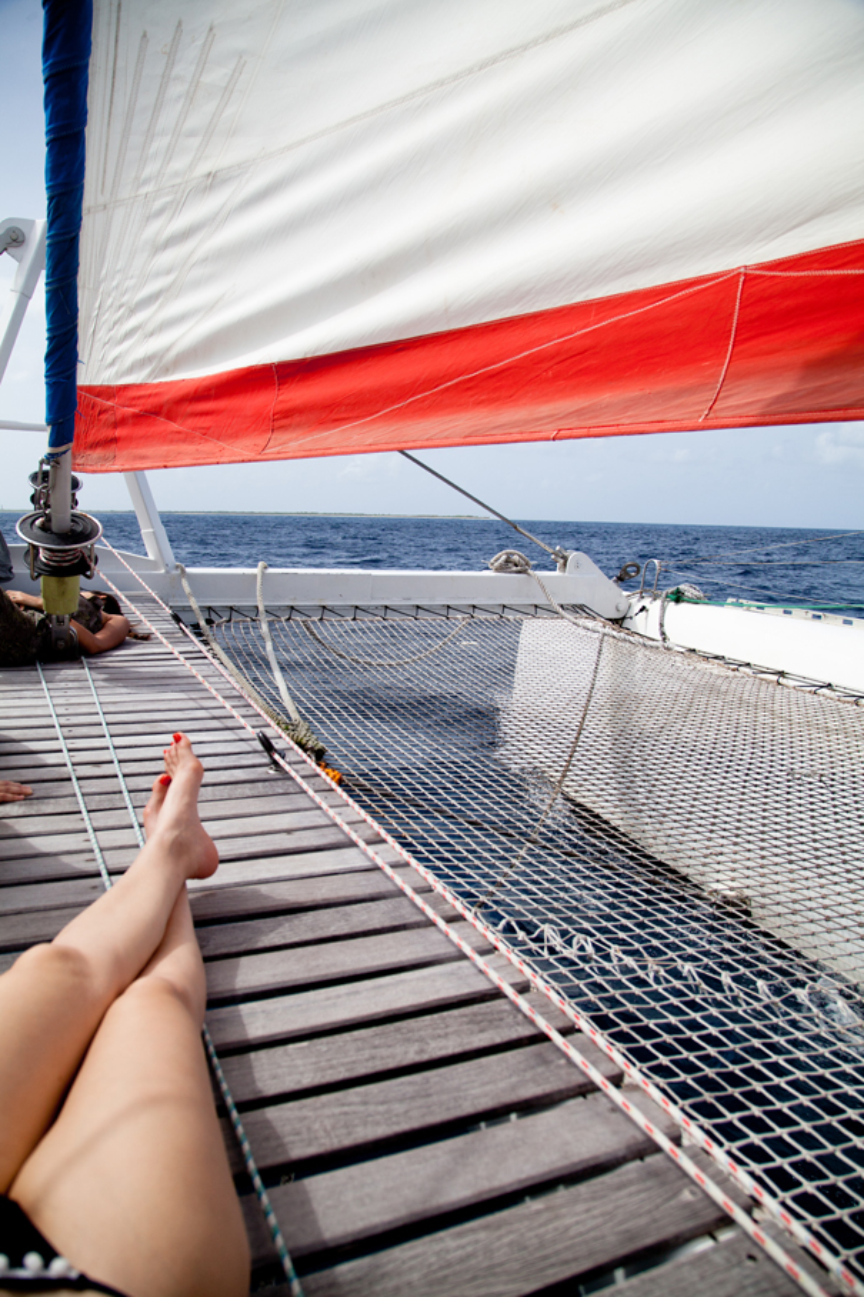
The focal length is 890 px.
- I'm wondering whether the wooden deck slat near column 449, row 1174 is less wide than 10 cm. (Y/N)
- Y
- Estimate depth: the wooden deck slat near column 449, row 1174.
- Maybe 100.6 cm.
